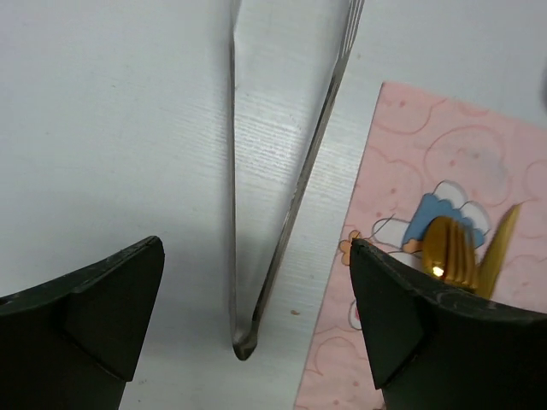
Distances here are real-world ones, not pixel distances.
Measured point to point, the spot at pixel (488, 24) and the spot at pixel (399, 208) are 15.8 cm apart.
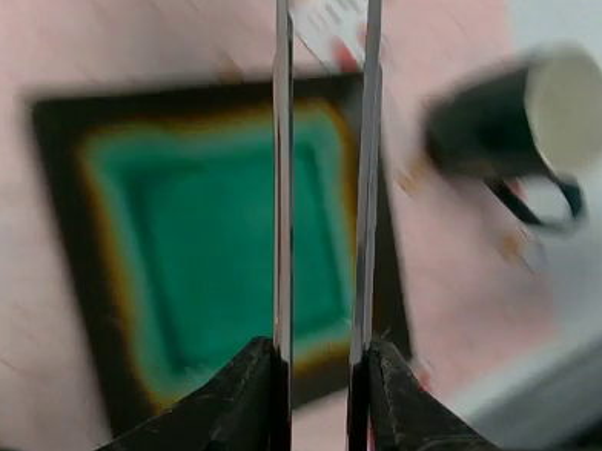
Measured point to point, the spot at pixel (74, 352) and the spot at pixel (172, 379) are 5.5 cm apart.
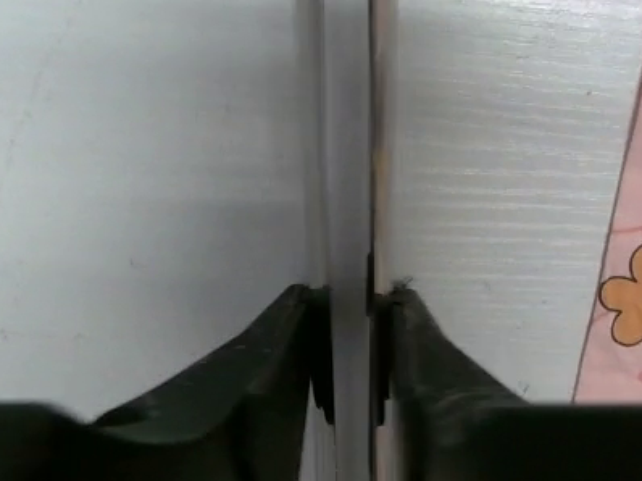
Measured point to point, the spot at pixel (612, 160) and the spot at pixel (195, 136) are 9.1 cm apart.
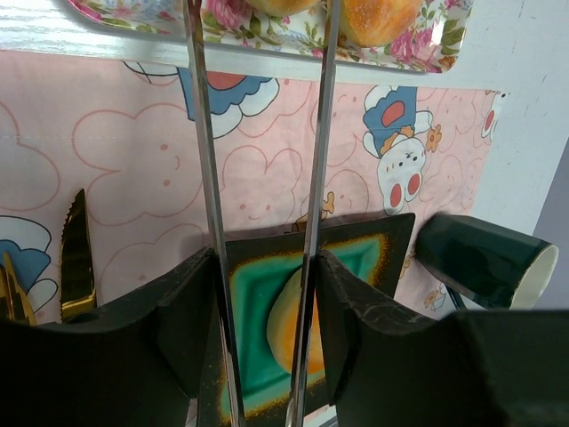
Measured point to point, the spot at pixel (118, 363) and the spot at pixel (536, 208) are 70.7 cm apart.
